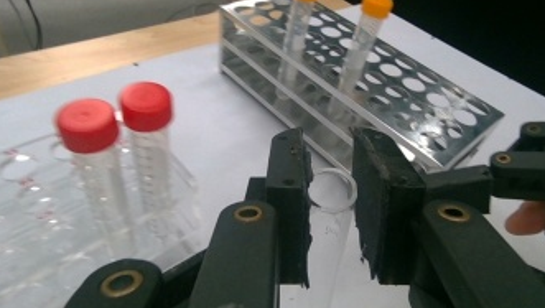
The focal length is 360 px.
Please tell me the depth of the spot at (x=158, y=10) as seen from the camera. Approximately 1937 mm
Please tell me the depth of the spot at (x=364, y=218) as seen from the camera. Approximately 96 mm
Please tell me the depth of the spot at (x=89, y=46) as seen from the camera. Approximately 427 mm
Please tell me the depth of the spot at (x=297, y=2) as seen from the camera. Approximately 265 mm
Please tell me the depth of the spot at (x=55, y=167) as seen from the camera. Approximately 189 mm
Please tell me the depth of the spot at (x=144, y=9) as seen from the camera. Approximately 1925 mm
